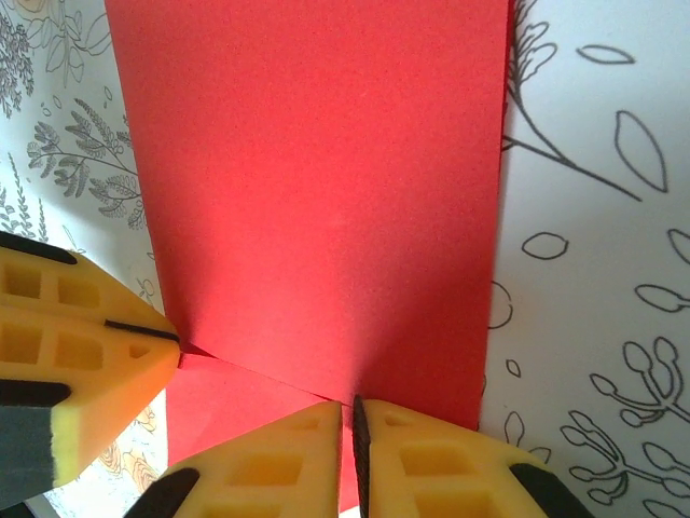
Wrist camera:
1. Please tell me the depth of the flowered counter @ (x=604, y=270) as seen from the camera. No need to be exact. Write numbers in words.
Six centimetres
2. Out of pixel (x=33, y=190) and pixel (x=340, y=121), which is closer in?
Pixel (x=340, y=121)
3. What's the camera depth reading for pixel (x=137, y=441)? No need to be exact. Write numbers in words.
Seventeen centimetres
